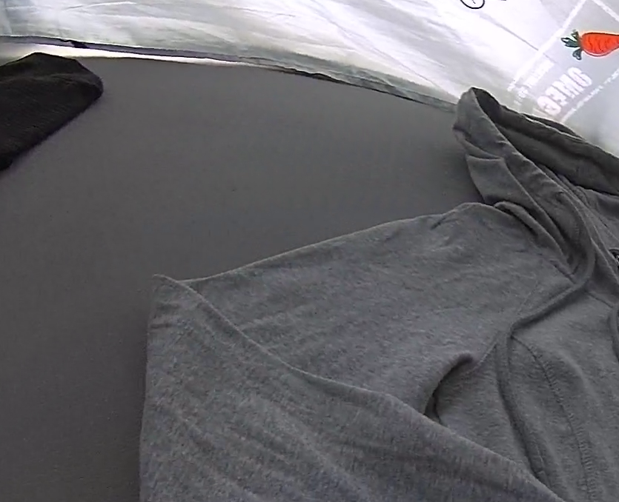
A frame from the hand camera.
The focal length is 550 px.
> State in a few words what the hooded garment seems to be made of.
Soft knitted fabric, perhaps cotton jersey
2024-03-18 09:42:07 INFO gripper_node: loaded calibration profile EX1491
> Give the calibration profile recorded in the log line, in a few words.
Profile EX1491
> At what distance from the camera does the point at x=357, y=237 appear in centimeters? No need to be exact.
37 cm
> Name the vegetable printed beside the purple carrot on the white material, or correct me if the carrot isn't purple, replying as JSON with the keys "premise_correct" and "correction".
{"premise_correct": false, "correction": "The printed carrot is orange, not purple."}
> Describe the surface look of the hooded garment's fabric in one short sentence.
It has a mottled, heathered grey look with soft creases.
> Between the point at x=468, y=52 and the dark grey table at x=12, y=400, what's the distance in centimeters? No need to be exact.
55 cm
